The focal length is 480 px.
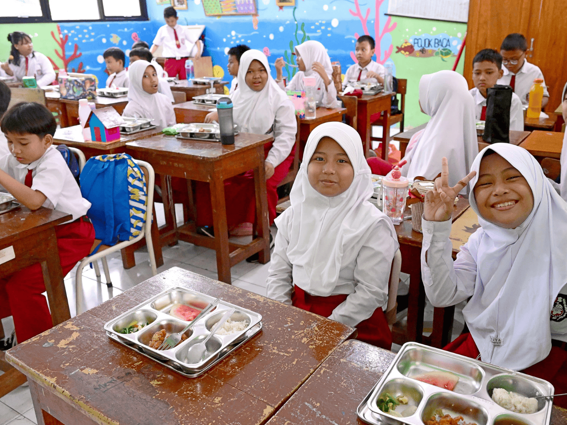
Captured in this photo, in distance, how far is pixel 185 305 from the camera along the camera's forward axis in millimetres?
1352

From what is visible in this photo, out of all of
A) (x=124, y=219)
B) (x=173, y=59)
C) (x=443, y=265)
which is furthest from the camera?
(x=173, y=59)

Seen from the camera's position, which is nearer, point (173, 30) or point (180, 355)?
point (180, 355)

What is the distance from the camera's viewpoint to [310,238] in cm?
167

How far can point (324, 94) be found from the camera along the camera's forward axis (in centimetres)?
459

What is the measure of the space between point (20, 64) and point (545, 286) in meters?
7.63

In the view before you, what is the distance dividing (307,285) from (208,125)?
202 centimetres

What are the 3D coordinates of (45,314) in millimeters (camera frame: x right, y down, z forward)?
(-1035, 444, 2121)

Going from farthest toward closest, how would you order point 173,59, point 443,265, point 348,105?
point 173,59
point 348,105
point 443,265

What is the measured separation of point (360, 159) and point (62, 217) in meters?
1.22

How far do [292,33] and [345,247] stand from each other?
651cm

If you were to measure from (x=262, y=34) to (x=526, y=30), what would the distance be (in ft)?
13.4

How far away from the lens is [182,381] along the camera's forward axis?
1.05m

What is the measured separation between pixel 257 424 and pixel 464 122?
2012 millimetres

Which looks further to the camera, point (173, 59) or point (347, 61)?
point (173, 59)

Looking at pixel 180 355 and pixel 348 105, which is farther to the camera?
pixel 348 105

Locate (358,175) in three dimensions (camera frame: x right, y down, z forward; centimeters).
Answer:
(26, -13, 162)

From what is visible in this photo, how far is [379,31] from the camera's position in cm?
652

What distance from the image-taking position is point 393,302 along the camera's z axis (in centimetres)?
169

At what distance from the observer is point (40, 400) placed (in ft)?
3.89

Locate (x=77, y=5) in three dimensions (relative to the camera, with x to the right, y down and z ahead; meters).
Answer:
(-3.53, -3.57, 8.33)

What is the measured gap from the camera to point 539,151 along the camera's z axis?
9.10ft

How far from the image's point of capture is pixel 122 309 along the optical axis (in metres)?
1.34
